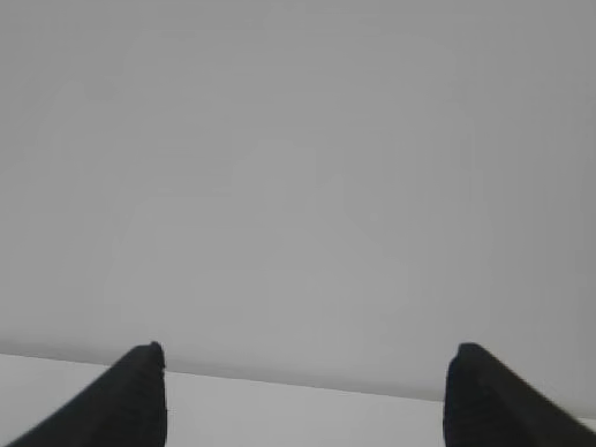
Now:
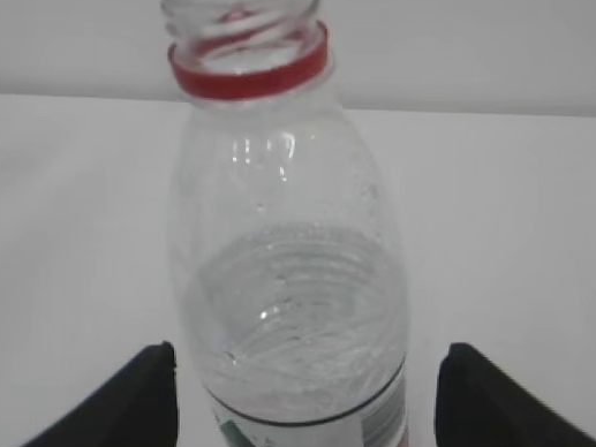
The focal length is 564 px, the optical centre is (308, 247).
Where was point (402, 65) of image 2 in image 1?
[273, 346]
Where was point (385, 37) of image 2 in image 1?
[258, 324]
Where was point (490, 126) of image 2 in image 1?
[344, 406]
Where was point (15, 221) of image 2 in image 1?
out of view
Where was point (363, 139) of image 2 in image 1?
[235, 415]
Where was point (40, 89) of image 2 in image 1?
out of view
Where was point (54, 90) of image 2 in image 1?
out of view
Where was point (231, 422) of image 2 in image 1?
out of view
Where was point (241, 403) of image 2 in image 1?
out of view
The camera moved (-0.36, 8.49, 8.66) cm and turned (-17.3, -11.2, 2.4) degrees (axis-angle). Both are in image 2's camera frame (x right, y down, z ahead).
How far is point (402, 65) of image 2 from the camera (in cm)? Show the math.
Match in image 1: (273, 346)
Lens distortion: small
Without the rotation = (273, 346) rotated by (17.3, 11.2, -2.4) degrees = (385, 173)
Shift in y = 173 - 65 = 108 px
Pixels from centre = 173 - 247 = -74 px
Depth = (focal length * move down - pixels from centre * move ahead) / shift = (564 * 8.49 - (-74) * 8.66) / 108 = (4788.36 - (-640.84)) / 108 = 5429.2 / 108 = 50.3 cm
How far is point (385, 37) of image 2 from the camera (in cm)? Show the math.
Match in image 1: (258, 324)
Lens distortion: small
Without the rotation = (258, 324) rotated by (17.3, 11.2, -2.4) degrees = (369, 152)
Shift in y = 152 - 37 = 115 px
Pixels from centre = 152 - 247 = -95 px
Depth = (focal length * move down - pixels from centre * move ahead) / shift = (564 * 8.49 - (-95) * 8.66) / 115 = (4788.36 - (-822.7)) / 115 = 5611.06 / 115 = 48.8 cm
